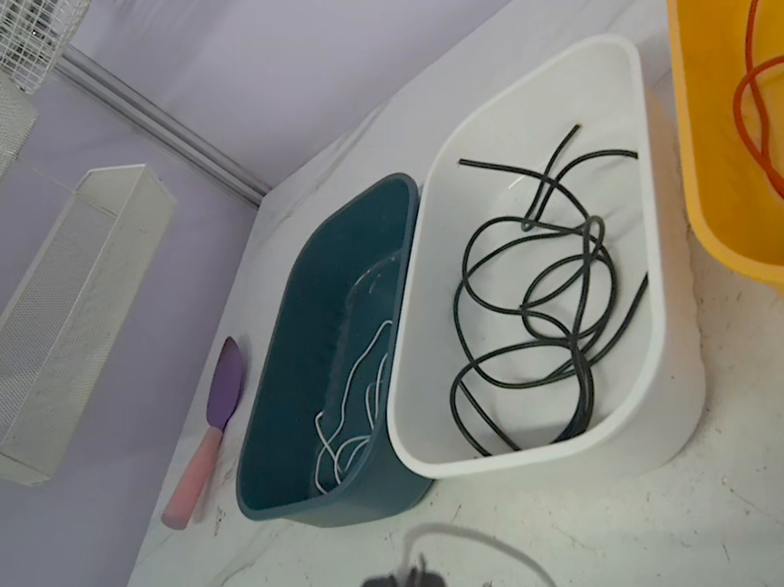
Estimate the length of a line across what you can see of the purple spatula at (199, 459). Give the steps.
True span ~ 19.0 cm
Edges: (175, 528), (239, 347)
Apparent span = sqrt((239 - 175)**2 + (528 - 347)**2) = 192 px
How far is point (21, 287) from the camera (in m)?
0.69
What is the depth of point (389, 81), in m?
0.76
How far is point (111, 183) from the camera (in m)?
0.72
